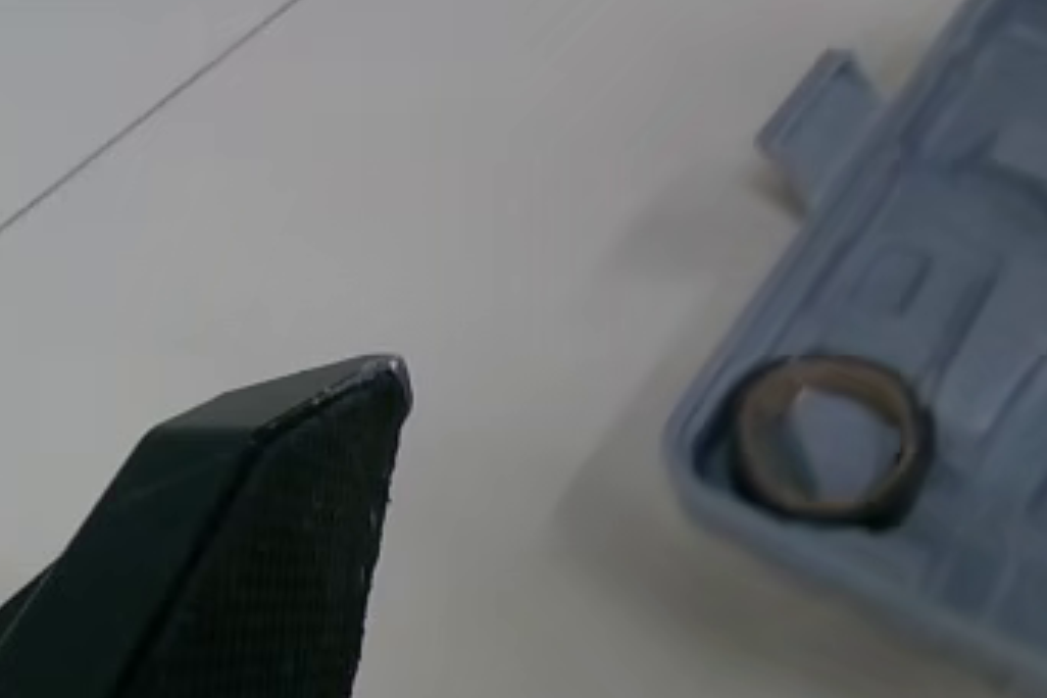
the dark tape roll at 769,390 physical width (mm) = 41
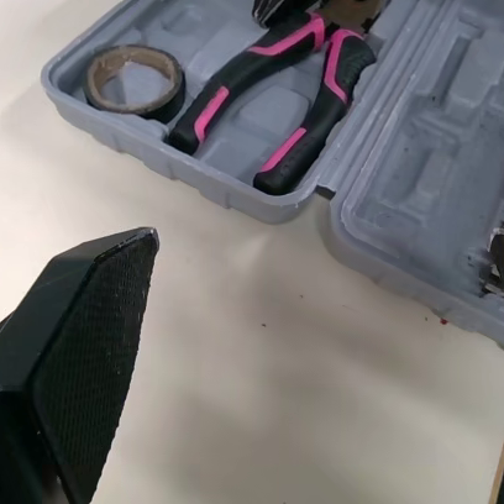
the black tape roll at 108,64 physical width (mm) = 42
